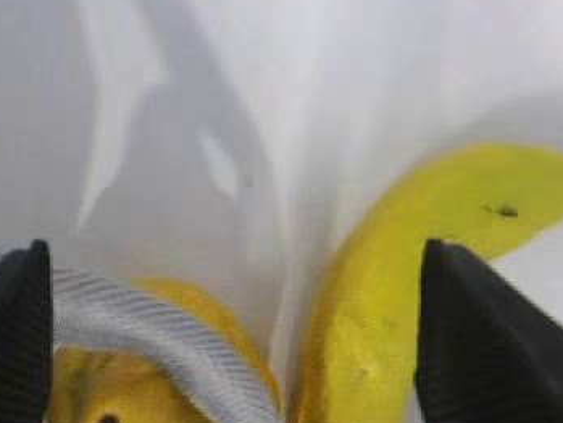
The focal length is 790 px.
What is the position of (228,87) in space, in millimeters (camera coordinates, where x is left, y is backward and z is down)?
(19, -286, -45)

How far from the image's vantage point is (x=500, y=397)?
0.305ft

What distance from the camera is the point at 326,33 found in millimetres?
274

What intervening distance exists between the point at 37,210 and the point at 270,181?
0.312 ft

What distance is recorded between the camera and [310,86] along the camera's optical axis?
0.911ft

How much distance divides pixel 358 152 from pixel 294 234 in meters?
0.038

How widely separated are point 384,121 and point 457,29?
3.9 centimetres

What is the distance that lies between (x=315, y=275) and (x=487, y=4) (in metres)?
0.110

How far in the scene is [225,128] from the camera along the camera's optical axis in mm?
288

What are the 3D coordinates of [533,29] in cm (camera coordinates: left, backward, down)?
(-8.2, -25.9, -5.9)

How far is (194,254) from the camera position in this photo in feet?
0.973

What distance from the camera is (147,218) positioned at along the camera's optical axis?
0.983 feet

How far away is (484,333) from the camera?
0.097 m

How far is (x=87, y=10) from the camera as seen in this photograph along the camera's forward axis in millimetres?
295

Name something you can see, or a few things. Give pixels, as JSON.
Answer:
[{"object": "grey handle", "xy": [123, 331]}, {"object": "banana", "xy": [396, 325]}]
